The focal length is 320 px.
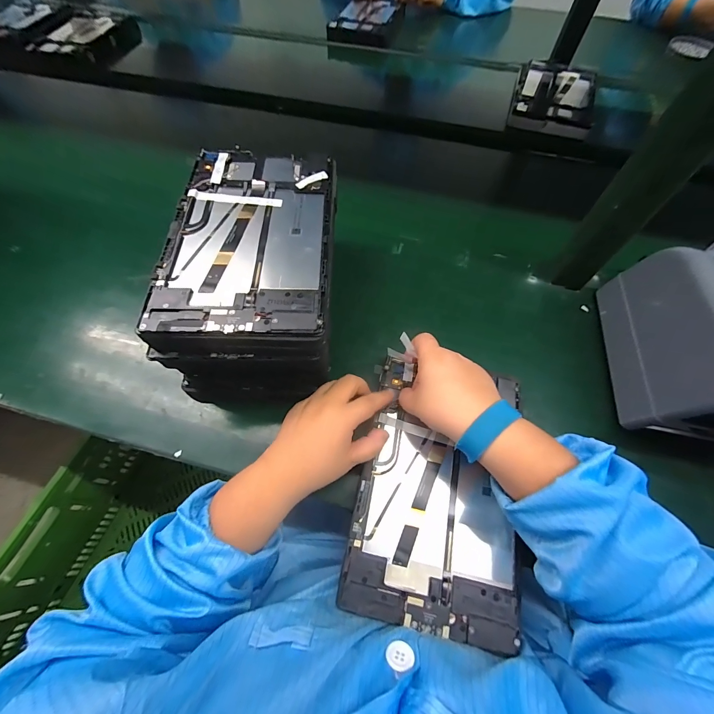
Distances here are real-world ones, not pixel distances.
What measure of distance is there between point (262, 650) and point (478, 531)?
241 mm

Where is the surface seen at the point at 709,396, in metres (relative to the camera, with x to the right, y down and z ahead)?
(0.295, 0.033, 0.271)

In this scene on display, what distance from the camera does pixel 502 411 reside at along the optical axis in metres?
0.256

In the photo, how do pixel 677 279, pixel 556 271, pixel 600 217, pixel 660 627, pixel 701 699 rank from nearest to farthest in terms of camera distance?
pixel 701 699 → pixel 660 627 → pixel 677 279 → pixel 600 217 → pixel 556 271

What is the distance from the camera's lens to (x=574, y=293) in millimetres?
447

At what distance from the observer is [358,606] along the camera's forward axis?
0.873 feet

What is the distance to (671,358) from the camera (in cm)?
31.0

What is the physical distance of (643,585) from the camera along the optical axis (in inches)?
8.13

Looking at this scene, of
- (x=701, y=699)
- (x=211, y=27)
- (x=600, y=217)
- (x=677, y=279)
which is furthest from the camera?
(x=211, y=27)

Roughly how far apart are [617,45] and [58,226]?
1716 mm

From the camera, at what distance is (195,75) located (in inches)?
59.51

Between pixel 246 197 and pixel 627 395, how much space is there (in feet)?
1.505

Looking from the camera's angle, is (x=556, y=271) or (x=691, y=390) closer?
(x=691, y=390)

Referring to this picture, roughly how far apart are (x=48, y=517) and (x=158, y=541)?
528 millimetres

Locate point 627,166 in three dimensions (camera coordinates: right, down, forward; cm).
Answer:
(28.0, -19.8, 33.6)

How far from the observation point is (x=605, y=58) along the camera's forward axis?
110.7 centimetres

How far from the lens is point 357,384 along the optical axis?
12.84 inches

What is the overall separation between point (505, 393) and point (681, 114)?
28.3cm

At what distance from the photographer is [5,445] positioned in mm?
1079

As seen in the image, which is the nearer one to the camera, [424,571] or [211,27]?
[424,571]

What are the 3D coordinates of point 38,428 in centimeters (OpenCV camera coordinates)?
(-110.6, 24.8, 112.1)

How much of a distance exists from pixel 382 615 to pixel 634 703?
0.161 m

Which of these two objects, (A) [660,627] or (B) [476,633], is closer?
(A) [660,627]
